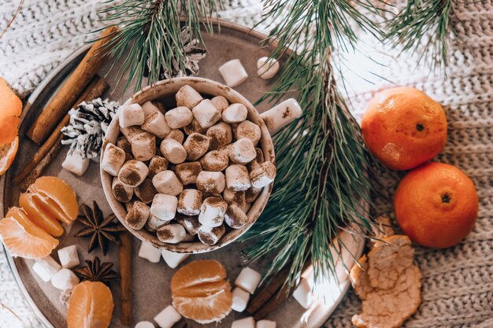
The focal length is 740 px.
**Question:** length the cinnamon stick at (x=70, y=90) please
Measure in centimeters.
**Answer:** roughly 9.6 cm

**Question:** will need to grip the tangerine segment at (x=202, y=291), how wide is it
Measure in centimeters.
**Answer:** roughly 4.3 cm

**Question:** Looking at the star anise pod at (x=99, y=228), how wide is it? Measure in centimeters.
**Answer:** roughly 3.5 cm

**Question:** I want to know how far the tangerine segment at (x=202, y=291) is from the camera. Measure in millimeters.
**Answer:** roughly 501 mm

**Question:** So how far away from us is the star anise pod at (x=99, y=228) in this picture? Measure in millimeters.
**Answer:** roughly 498 mm

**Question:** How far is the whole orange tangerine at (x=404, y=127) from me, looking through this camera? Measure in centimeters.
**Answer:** roughly 48.7 cm

